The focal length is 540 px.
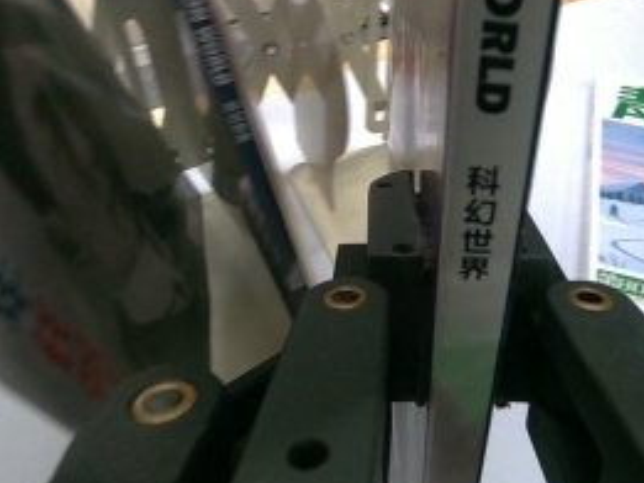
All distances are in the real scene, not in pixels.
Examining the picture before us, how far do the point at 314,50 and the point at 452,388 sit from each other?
0.937 feet

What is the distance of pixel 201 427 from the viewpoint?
0.194 ft

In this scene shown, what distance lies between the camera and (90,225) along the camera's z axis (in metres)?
0.202

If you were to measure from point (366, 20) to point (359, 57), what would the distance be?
2.6 centimetres

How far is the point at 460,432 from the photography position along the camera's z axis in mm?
80

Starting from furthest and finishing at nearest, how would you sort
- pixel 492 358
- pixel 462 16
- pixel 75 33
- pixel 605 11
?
pixel 605 11 → pixel 75 33 → pixel 492 358 → pixel 462 16

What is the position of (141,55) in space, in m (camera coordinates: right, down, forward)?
(-0.093, -0.098, 0.294)

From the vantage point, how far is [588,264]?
0.305m

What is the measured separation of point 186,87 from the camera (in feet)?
1.035

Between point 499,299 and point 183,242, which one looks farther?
point 183,242

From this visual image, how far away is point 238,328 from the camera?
0.306 m

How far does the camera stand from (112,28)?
28.0 centimetres

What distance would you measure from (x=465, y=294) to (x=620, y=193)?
333 millimetres

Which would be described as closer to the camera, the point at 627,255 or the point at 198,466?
the point at 198,466

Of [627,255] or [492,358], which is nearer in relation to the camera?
[492,358]

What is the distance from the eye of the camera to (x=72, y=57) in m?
0.243

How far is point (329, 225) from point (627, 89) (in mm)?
290

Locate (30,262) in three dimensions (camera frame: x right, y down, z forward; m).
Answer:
(-0.073, 0.005, 0.149)

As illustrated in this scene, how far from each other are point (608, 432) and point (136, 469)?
0.048m

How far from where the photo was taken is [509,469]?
0.247 meters

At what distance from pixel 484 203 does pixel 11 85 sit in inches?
6.52

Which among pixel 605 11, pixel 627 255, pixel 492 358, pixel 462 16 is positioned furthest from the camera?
pixel 605 11

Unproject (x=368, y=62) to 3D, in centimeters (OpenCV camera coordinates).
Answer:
(3.2, -11.8, 34.8)
